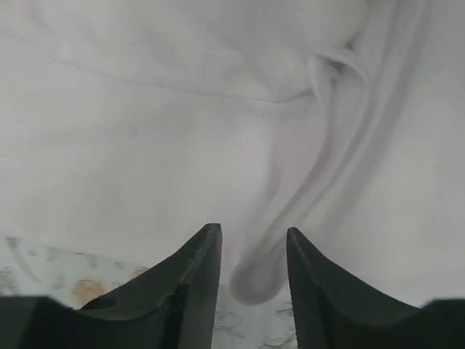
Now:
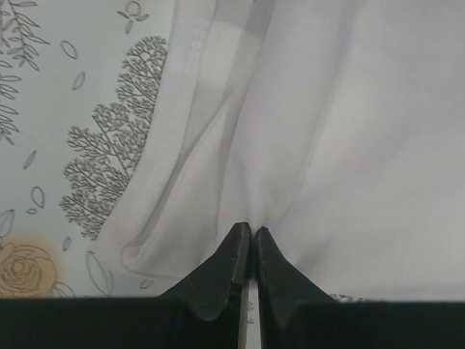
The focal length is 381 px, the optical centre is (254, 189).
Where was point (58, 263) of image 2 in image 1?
hidden
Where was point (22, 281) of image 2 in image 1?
hidden
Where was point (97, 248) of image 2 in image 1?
hidden
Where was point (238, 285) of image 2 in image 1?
on the gripper
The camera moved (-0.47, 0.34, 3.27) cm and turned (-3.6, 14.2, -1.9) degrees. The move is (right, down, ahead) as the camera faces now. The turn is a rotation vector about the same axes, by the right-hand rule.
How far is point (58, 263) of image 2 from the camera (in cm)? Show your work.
Same point in image 1: hidden, so can't triangulate
Estimated depth ≈ 15.7 cm
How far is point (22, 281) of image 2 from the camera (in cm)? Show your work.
Same point in image 1: hidden, so can't triangulate
Estimated depth ≈ 15.5 cm
